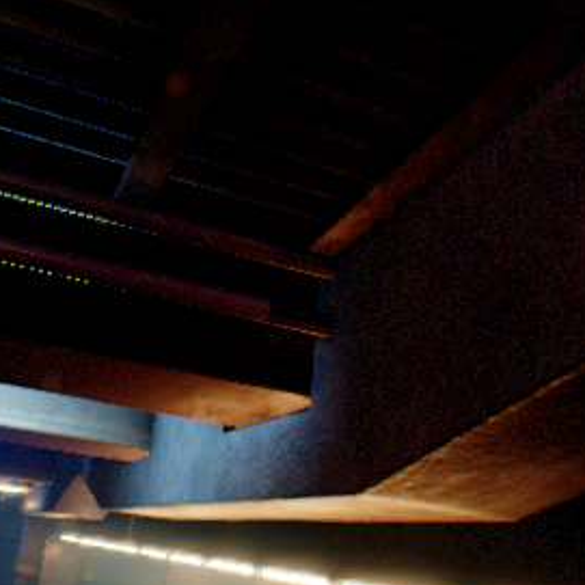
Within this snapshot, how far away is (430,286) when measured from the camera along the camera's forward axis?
4.79 meters

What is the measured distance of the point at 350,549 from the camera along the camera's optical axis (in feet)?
25.1

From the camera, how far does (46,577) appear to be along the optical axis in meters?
28.1

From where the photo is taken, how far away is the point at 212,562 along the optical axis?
41.3ft

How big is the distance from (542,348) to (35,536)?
96.7ft

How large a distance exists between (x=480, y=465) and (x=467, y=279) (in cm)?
123

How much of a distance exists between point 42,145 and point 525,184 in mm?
3778

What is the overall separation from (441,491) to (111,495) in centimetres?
889

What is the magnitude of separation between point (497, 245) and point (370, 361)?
4.78ft

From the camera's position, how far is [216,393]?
20.8 feet

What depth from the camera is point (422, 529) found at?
21.8ft

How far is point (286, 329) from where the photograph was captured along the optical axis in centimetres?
615

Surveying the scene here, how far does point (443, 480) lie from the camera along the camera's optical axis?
4.89 metres

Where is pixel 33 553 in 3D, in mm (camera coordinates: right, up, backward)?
(-10926, -10929, -28406)

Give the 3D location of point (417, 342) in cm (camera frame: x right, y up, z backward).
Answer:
(82, -33, -477)

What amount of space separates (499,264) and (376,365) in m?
1.36

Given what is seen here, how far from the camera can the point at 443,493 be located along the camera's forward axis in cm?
511

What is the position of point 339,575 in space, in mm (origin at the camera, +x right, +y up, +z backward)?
(481, -3089, -7726)
